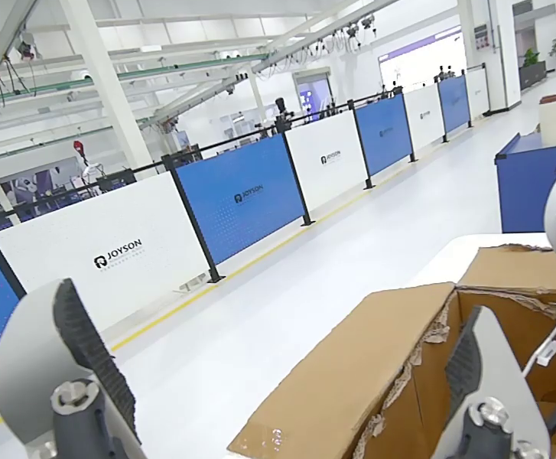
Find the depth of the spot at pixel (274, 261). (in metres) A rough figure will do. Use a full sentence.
Looking through the camera, the spot at pixel (274, 261) is about 3.4 metres away.
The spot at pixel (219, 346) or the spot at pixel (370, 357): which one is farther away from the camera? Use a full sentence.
Ranking the spot at pixel (219, 346) and the spot at pixel (370, 357) by depth, the farther comes out as the spot at pixel (219, 346).
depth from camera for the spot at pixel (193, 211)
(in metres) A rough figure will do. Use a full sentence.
Measured from the camera, the spot at pixel (193, 211) is 3.2 metres away.
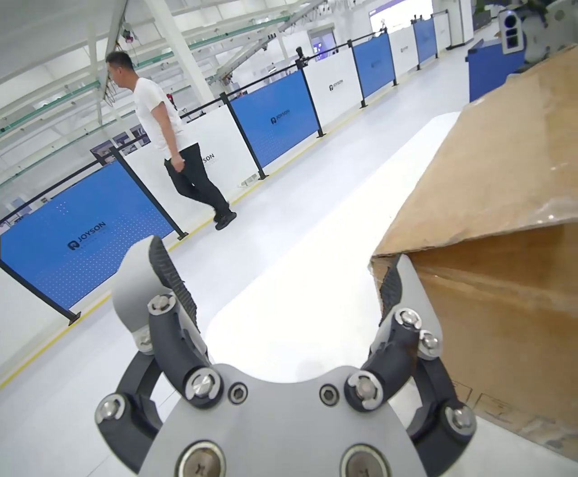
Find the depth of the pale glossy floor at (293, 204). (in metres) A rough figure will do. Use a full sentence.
Looking through the camera, the pale glossy floor at (293, 204) is about 2.1 metres away.
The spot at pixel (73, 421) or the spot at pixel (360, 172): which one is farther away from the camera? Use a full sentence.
Ranking the spot at pixel (73, 421) and the spot at pixel (360, 172) by depth, the farther comes out as the spot at pixel (360, 172).
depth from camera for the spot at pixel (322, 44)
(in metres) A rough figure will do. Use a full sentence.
Measured from the camera, the spot at pixel (322, 44) is 6.3 metres away.
